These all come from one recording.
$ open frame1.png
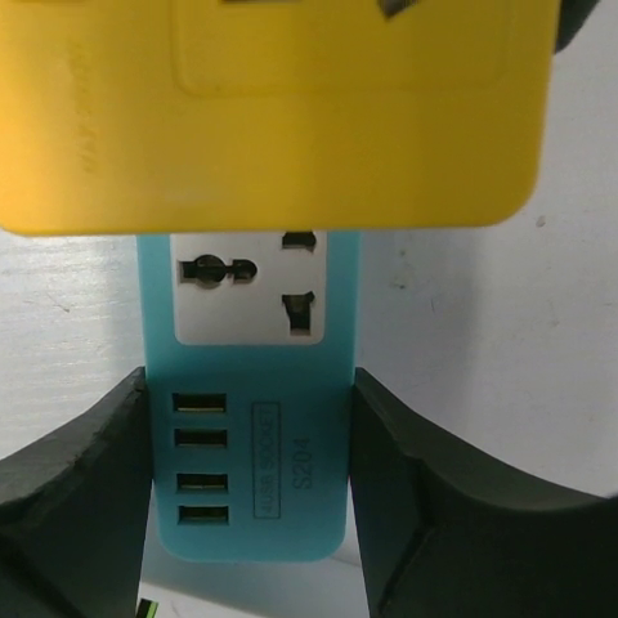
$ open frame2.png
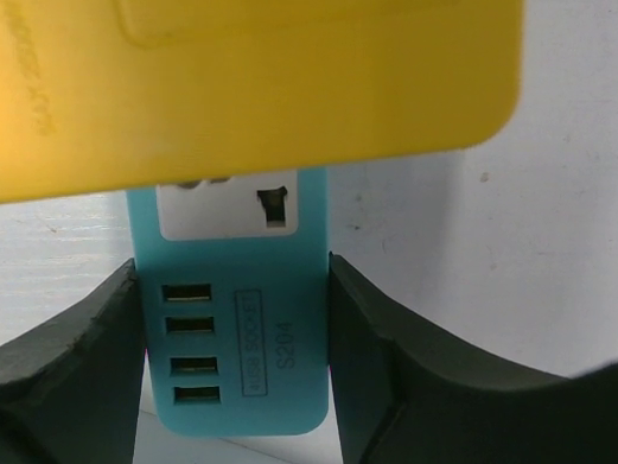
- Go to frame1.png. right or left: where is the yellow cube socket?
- Left
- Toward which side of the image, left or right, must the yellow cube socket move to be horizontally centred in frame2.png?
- Right
